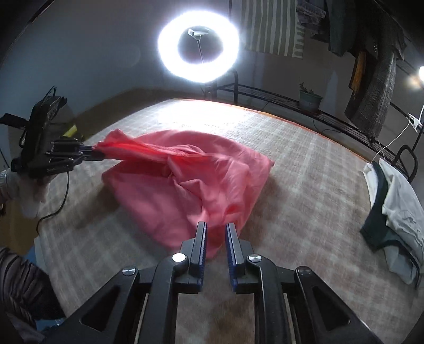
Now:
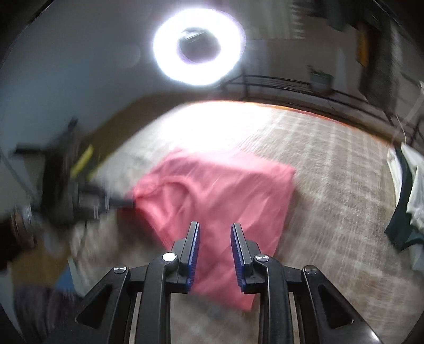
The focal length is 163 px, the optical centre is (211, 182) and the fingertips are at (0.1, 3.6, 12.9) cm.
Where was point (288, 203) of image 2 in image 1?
[263, 191]
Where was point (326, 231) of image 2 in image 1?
[300, 222]
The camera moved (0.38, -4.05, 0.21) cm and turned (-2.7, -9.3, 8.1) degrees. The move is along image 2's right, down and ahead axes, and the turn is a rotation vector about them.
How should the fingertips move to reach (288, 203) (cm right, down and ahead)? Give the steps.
In image 1: (263, 191)
Lens distortion: too large to triangulate
Depth ~ 20.2 cm
Right of the camera ~ 10.4 cm
Down from the camera ~ 2.8 cm
Offset = (right, down, depth) - fingertips = (10.4, 2.8, 20.2) - (0.1, 3.6, 12.9) = (10.3, -0.8, 7.3) cm
Is that point where the fingertips would close? no
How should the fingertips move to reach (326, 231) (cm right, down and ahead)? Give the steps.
In image 1: (300, 222)
Lens distortion: too large to triangulate
Depth ~ 17.6 cm
Right of the camera ~ 15.8 cm
Down from the camera ~ 6.7 cm
Offset = (right, down, depth) - fingertips = (15.8, 6.7, 17.6) - (0.1, 3.6, 12.9) = (15.7, 3.1, 4.7) cm
Is that point where the fingertips would close? no
